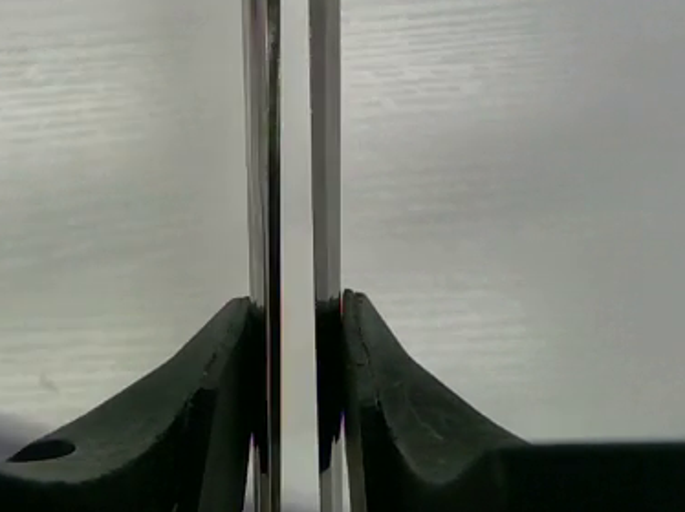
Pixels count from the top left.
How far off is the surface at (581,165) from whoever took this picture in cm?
23.0
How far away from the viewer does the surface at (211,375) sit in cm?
10.1
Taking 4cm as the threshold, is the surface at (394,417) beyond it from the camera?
Yes
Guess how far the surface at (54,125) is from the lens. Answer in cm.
21.0
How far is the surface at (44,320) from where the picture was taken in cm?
22.3
